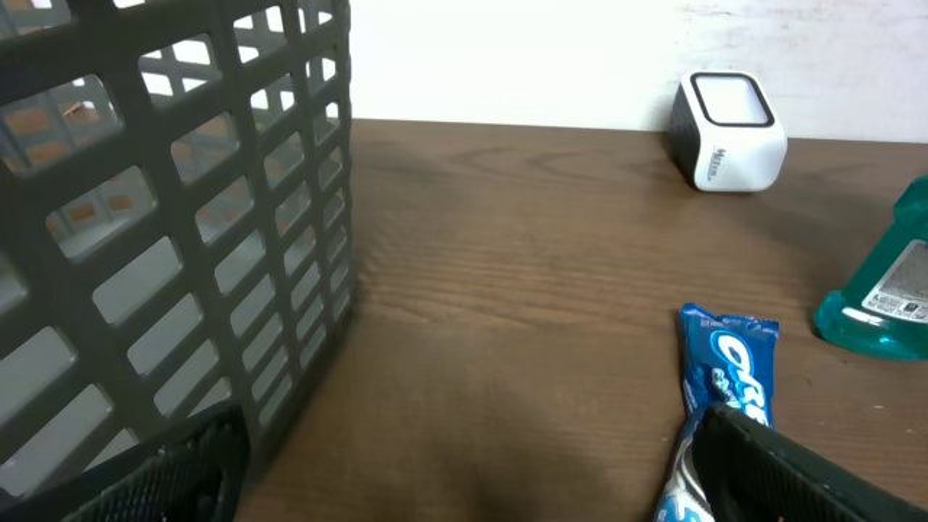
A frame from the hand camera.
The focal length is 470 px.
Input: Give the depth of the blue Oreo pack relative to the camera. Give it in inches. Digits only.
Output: 11.7
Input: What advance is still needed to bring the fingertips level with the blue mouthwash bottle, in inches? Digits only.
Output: 7.6
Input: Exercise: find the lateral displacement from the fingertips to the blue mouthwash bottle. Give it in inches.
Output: 10.6 to the right
